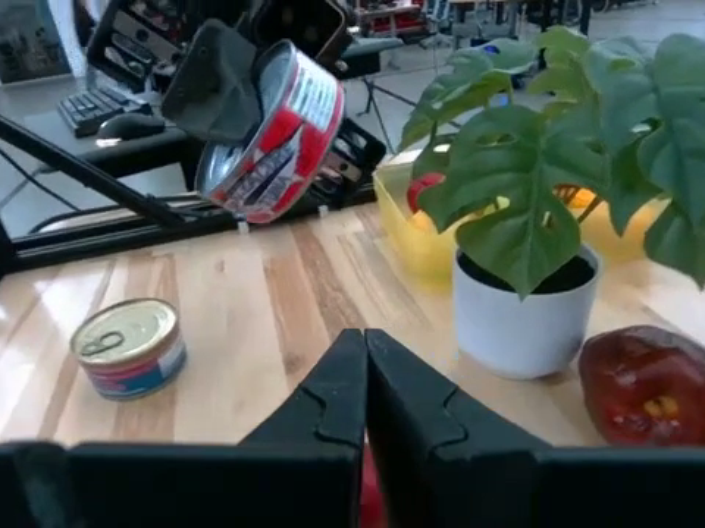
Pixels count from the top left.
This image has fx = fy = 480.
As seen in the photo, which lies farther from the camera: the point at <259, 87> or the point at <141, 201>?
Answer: The point at <141, 201>
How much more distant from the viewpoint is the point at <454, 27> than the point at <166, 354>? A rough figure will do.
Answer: 5050 mm
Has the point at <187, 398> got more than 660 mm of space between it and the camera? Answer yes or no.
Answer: No
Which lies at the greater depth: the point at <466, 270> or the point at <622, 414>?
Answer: The point at <466, 270>
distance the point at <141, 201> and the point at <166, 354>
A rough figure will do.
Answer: 279 mm
